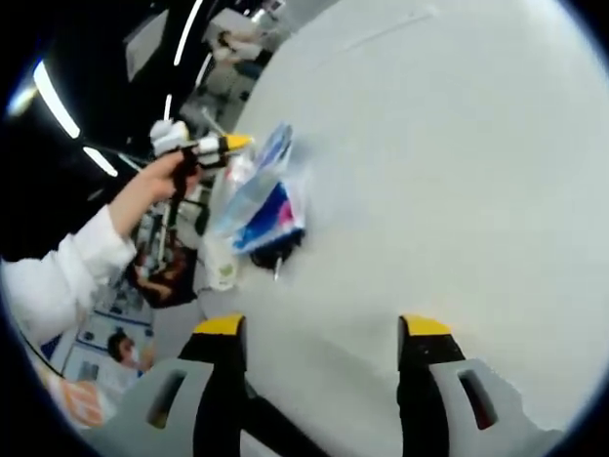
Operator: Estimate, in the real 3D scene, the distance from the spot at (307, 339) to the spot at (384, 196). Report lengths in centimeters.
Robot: roughly 15 cm
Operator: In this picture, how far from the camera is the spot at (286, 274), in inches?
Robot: Approximately 9 in.
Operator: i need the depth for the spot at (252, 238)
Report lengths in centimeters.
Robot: Roughly 25 cm from the viewpoint.
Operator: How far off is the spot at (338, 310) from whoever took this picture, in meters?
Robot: 0.16 m.
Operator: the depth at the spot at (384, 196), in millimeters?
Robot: It's roughly 153 mm from the lens.
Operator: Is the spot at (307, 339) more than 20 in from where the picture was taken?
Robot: no
